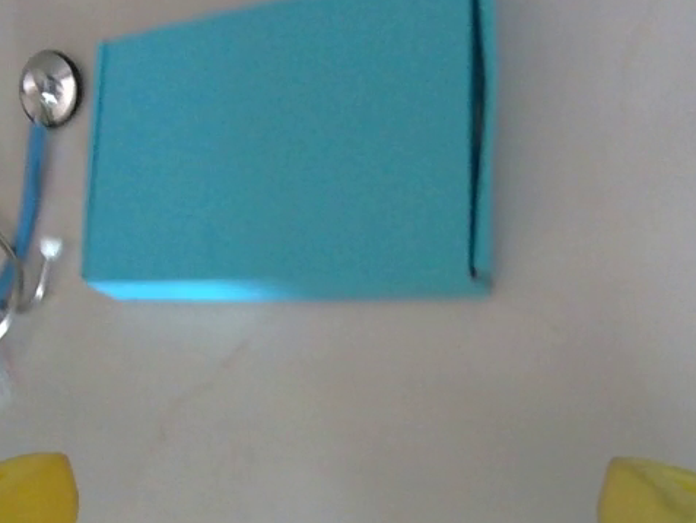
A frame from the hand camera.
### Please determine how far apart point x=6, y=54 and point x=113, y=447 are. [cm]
26.9 cm

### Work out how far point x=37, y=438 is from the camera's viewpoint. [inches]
12.4 in

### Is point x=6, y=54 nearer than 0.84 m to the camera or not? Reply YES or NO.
YES

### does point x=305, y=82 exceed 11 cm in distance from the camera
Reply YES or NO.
YES

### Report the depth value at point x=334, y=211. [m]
0.235 m

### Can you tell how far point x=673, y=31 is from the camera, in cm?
22.6 cm

